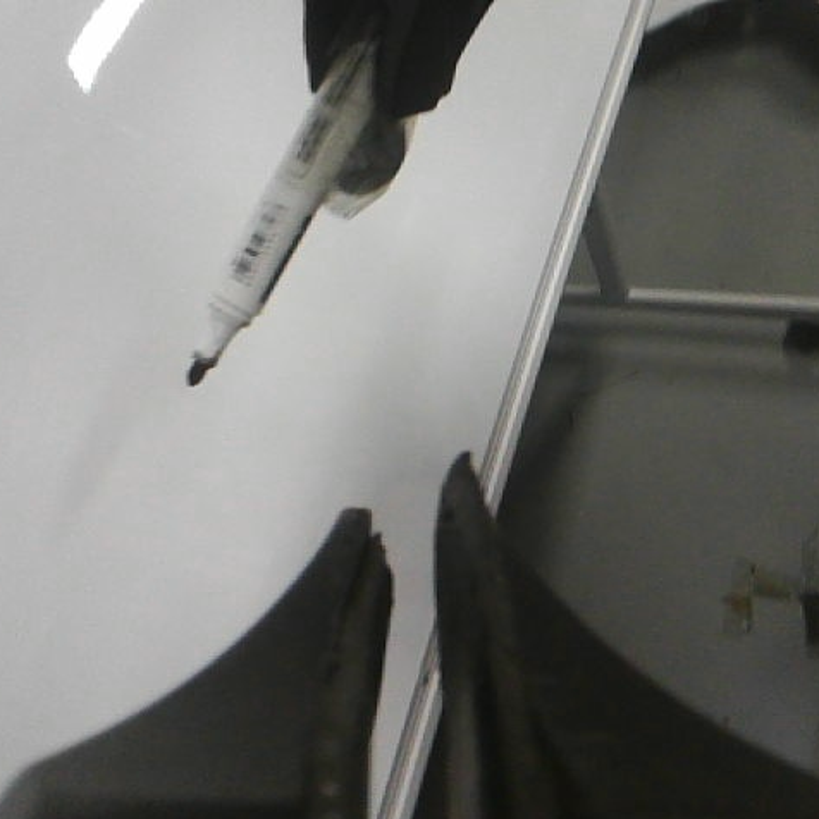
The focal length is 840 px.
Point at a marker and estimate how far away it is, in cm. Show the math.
Position in the image: (336, 119)
Opposite edges: (193, 384), (374, 48)
Size in the image = sqrt((374 - 193)**2 + (384 - 48)**2) = 382 px
Physical size ~ 10.5 cm
Distance from the camera = focal length * physical size / size in the image = 840 * 10.5 / 382 = 23.1 cm
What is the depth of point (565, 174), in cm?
52.6
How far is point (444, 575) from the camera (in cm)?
11.5
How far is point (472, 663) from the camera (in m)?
0.10
